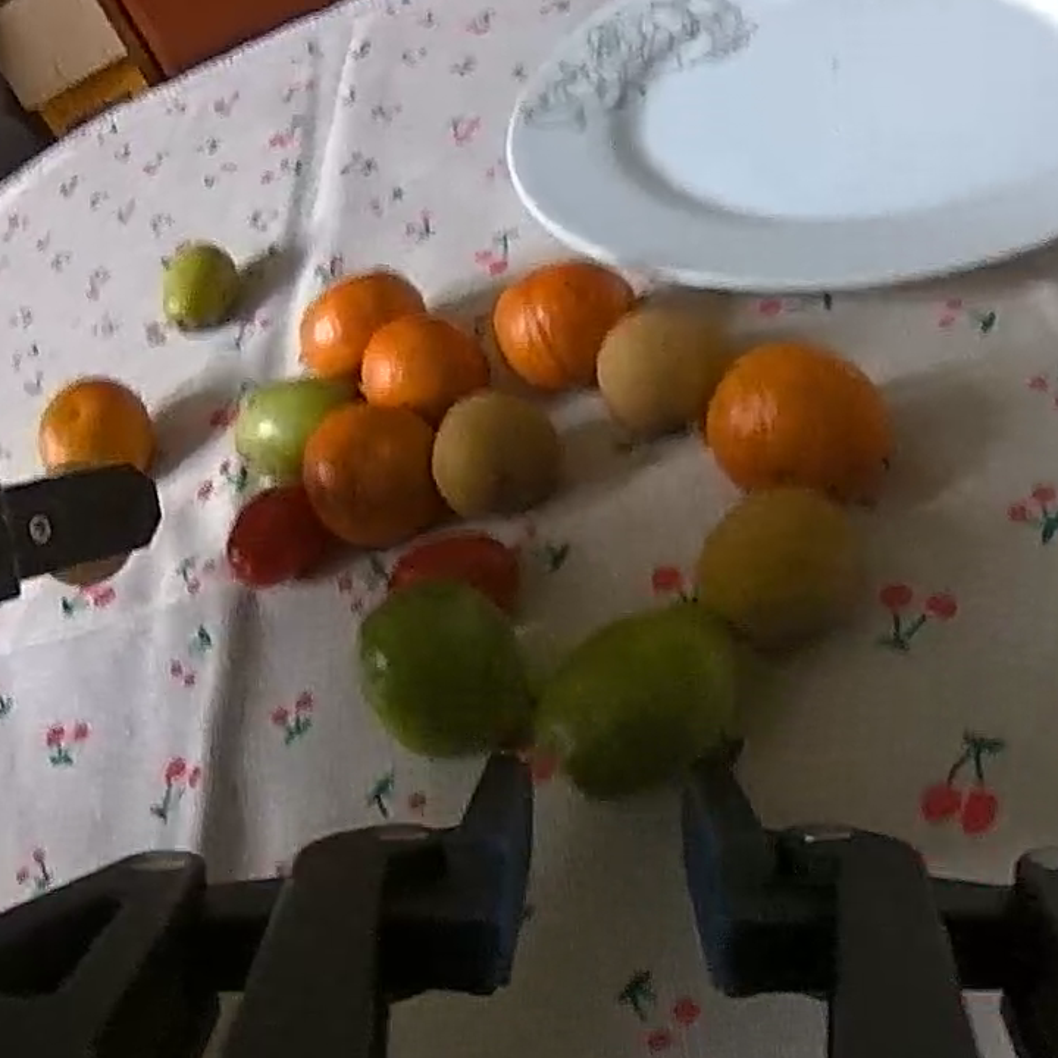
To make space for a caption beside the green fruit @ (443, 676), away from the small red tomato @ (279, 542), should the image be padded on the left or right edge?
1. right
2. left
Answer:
1
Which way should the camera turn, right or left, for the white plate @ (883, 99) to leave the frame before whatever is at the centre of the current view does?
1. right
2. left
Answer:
2
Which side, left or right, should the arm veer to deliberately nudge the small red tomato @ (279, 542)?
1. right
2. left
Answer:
2
